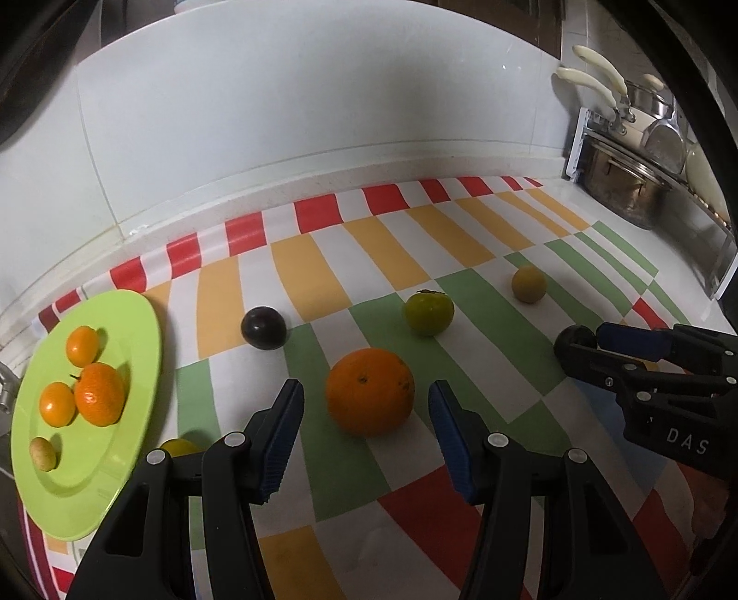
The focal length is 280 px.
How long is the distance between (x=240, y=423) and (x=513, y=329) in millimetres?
179

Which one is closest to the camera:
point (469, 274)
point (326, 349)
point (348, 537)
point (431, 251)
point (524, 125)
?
point (348, 537)

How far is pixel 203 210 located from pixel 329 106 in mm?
159

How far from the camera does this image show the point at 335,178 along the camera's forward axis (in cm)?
26.8

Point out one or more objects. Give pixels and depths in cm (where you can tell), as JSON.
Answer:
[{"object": "green persimmon-like fruit", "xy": [429, 313], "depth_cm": 16.0}, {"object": "steel pot", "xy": [623, 185]}, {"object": "dark plum", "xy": [263, 328], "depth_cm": 15.5}, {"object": "yellow fruit", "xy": [528, 285], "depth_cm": 17.9}, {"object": "large orange", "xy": [369, 398], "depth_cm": 11.3}, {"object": "lime-green plate", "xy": [139, 333], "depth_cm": 15.7}]

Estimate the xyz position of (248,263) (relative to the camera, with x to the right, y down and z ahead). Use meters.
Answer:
(-0.102, -0.043, 0.229)

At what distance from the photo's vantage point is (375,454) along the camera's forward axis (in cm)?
12.4

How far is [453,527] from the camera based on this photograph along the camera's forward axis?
9.6cm

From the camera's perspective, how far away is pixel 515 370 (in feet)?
0.501

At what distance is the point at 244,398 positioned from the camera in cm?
14.5

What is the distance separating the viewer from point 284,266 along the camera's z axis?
0.224 m

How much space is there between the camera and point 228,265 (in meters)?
0.229

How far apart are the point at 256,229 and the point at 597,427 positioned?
0.316m

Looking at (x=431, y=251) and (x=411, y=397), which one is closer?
(x=411, y=397)

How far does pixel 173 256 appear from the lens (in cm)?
22.4

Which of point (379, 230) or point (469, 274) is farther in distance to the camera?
point (379, 230)

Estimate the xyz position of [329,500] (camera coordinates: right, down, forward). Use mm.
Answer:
(-17, 85, 109)

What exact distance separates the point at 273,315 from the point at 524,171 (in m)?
0.450
